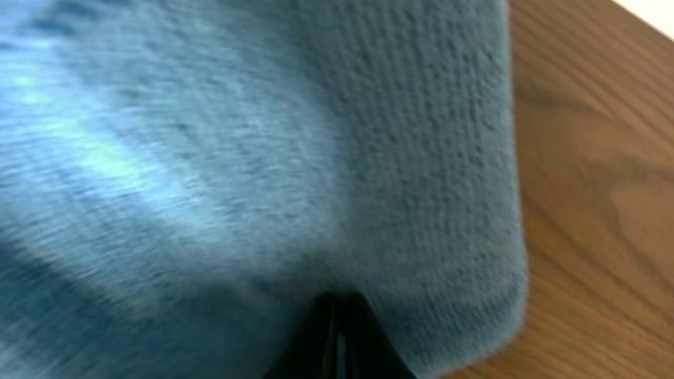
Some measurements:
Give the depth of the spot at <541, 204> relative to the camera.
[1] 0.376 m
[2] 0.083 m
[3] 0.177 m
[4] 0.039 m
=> 3
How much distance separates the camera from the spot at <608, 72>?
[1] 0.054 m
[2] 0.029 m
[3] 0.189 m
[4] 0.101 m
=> 3
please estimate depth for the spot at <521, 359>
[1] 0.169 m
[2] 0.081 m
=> 1
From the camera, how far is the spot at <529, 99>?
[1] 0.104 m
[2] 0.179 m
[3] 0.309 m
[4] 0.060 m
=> 2
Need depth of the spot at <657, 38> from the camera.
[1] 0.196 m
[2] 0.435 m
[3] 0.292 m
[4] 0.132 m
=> 1
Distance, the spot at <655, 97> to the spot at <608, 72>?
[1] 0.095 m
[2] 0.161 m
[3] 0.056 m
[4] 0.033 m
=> 4
